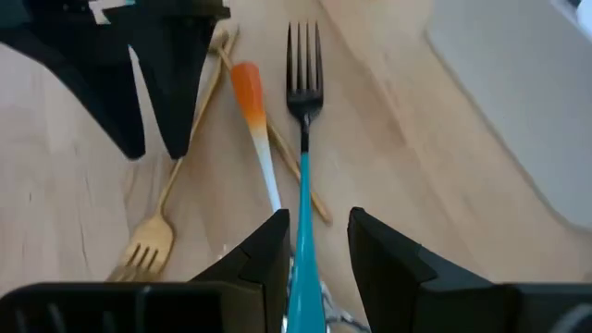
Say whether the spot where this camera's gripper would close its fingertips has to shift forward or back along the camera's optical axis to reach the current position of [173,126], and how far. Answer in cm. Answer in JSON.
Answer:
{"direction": "forward", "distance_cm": 4.8}

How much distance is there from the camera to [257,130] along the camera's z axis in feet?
0.65

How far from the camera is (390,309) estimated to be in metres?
0.07

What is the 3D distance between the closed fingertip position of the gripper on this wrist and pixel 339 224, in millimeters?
74

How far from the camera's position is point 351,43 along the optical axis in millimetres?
227

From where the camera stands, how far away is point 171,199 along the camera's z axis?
0.19 meters

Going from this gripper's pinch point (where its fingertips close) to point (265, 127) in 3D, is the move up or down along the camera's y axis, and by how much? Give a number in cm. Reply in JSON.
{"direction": "up", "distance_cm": 4.6}

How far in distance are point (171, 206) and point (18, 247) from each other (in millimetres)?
100

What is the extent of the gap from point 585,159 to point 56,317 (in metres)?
0.20

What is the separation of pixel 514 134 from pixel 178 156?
0.644 ft

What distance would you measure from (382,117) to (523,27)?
85mm

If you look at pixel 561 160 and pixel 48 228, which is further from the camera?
pixel 48 228

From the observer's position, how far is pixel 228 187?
193mm

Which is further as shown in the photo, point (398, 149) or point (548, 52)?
point (398, 149)

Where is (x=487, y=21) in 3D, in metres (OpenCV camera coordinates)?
(0.105, -0.080, 0.162)

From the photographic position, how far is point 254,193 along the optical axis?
19.0 cm

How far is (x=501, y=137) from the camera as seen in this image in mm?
188

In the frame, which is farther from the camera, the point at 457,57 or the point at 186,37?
the point at 457,57

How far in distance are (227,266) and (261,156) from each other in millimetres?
134

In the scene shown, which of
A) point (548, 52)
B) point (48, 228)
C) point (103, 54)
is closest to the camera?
point (548, 52)

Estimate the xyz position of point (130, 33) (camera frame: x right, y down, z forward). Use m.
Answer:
(-0.069, -0.057, 0.127)

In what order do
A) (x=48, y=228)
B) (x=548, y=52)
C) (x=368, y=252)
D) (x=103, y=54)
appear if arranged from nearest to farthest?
(x=368, y=252), (x=548, y=52), (x=103, y=54), (x=48, y=228)

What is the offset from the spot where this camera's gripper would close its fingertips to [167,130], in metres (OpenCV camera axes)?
(-0.076, -0.038, 0.047)

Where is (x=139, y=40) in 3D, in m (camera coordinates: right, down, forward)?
(-0.067, -0.055, 0.129)

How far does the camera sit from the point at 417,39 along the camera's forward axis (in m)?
0.22

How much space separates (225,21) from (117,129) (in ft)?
0.44

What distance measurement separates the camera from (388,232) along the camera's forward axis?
8.5 cm
